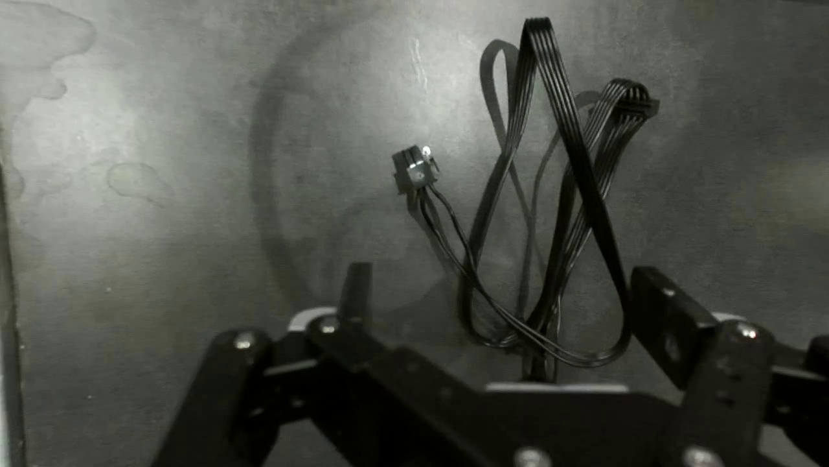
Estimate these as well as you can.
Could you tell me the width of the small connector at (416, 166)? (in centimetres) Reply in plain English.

Something like 2.2 centimeters.

